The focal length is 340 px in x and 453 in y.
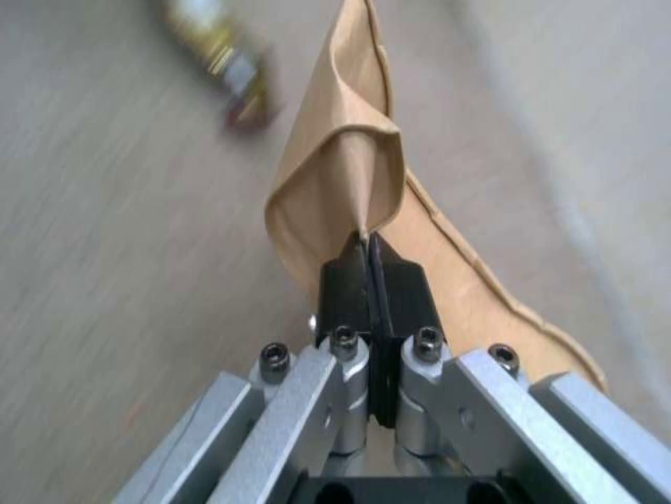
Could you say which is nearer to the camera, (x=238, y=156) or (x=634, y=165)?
(x=238, y=156)

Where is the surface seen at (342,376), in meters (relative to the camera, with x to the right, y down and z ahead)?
(0.002, 0.023, 0.088)

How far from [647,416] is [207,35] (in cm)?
57.5

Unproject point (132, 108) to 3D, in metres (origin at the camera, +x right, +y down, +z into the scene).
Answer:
(-0.131, -0.072, 0.218)

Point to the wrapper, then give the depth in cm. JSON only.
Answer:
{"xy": [224, 56], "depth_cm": 25.5}

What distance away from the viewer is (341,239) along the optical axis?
0.472 feet

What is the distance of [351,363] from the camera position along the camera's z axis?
3.63 inches

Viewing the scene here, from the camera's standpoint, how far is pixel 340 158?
5.22 inches

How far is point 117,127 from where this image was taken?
0.209 meters

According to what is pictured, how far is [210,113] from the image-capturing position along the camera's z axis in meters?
0.248

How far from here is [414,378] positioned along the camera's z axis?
0.295 feet

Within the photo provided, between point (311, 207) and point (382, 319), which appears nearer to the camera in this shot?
point (382, 319)

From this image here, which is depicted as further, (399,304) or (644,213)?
(644,213)

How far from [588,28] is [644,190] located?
225 mm

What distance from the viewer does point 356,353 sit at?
0.309ft

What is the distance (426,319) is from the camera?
10.3 cm

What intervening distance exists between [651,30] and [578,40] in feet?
0.316

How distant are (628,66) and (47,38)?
0.737 m

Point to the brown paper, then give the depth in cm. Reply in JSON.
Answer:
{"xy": [343, 167], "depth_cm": 13.3}
